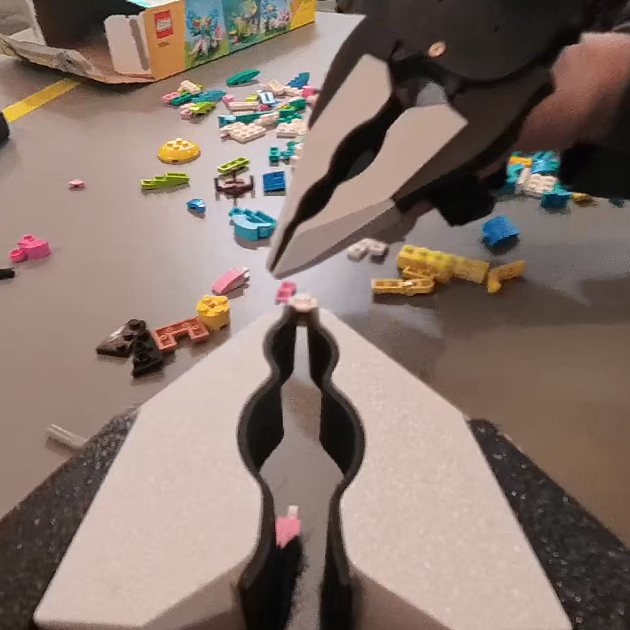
Question: Tell which is farther away: the grey table at 568,423 or point 118,426.
Answer: the grey table at 568,423

Question: Tell me the distance from the viewpoint to point 169,24.
Answer: 54.3 cm

Question: What's the depth of point 122,282 in this frame?
Answer: 30.8 cm

Question: What's the range from the camera to the torn set box at 191,11?
Answer: 55.7 cm

Question: Can you tell if point 433,482 is closer to the camera than point 287,107?
Answer: yes

Question: Find the distance between point 509,619 and the camera.
Answer: 6.3 cm

Question: How far off is point 169,24 from the grey table at 568,423?
Answer: 50.0 cm

Question: How far would I have to move to get from point 122,282 to the torn set box at 191,11 in a straight line?
Answer: 36.5 cm

